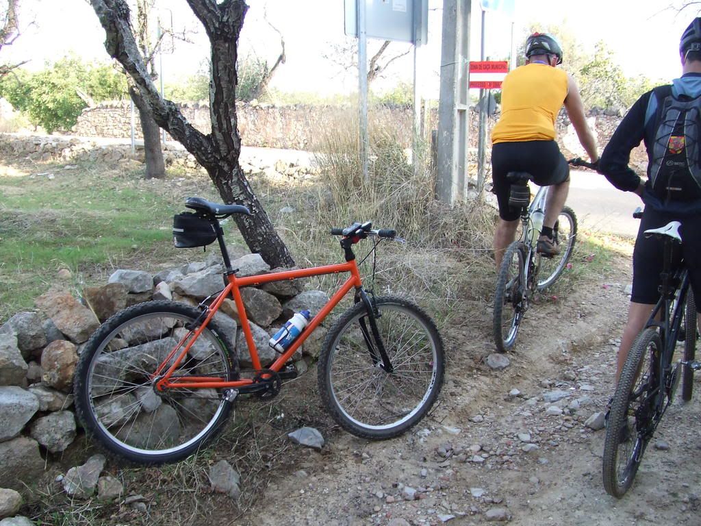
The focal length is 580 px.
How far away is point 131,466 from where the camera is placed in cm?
273

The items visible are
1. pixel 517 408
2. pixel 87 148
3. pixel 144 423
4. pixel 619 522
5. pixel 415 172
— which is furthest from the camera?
pixel 87 148

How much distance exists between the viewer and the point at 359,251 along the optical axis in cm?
516

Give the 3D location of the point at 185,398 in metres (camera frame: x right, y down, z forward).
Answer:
(-0.86, 0.71, 3.00)

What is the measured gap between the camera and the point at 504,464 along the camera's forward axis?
300 centimetres

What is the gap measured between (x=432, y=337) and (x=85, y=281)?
113 inches

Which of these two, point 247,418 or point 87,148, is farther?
point 87,148

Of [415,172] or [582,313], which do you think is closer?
[582,313]

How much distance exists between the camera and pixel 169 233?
254 inches

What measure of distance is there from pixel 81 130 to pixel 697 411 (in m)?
24.9

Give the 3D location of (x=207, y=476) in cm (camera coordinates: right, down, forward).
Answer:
(-69, 103, 278)

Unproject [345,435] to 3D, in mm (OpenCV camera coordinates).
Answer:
(-29, 970, 3232)

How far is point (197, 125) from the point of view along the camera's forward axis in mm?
16859

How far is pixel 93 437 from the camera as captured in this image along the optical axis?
104 inches

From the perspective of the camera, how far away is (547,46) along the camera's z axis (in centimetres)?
402

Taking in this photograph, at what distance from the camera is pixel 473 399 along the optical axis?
142 inches

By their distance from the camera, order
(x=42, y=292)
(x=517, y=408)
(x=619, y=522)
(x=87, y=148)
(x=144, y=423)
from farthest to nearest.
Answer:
1. (x=87, y=148)
2. (x=42, y=292)
3. (x=517, y=408)
4. (x=144, y=423)
5. (x=619, y=522)

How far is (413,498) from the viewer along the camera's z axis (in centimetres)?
276

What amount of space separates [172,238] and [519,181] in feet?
12.5

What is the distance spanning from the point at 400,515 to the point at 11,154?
17.7 m

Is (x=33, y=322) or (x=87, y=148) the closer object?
(x=33, y=322)

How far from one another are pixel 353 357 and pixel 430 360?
52 cm

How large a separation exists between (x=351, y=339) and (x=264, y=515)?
1094 mm
